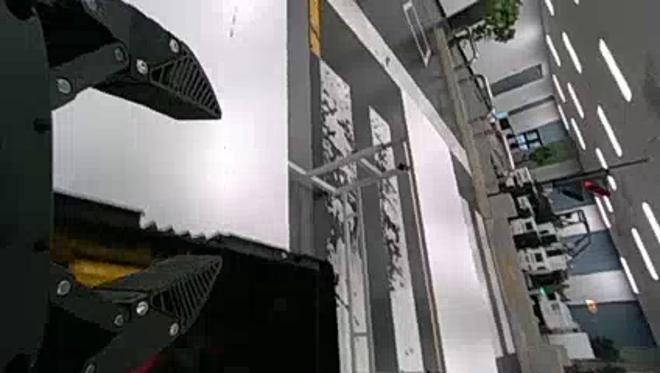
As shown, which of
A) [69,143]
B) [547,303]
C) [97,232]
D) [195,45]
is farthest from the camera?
[547,303]

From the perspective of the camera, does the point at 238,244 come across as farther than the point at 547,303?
No

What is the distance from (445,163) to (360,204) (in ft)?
1.644

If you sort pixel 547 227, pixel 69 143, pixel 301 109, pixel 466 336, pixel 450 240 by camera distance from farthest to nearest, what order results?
pixel 547 227, pixel 301 109, pixel 450 240, pixel 466 336, pixel 69 143

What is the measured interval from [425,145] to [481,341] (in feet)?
2.603

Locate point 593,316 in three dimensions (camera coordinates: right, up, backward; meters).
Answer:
(7.381, -3.760, -9.570)

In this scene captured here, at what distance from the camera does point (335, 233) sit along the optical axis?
2.018 metres

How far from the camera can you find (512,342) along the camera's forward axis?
16.781 feet

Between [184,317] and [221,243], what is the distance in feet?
0.392

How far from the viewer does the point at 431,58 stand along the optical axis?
6.318 meters

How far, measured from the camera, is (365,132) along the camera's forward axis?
2.773 m

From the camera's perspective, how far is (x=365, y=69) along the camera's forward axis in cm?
318.5

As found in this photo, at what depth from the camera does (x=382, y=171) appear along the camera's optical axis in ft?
9.379

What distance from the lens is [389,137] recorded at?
10.601 feet

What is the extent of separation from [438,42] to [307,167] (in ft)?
21.117

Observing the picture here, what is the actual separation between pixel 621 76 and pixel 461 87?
2.702 m

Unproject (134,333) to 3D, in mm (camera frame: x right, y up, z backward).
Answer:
(-73, -54, -121)

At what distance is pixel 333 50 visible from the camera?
8.937ft

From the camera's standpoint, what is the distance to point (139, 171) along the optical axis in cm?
37.5

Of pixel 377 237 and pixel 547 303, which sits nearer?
pixel 377 237

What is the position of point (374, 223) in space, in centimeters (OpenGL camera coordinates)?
(28.3, -27.7, -245.9)

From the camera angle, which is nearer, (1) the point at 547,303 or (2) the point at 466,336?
(2) the point at 466,336

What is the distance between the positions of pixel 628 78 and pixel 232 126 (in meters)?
6.626
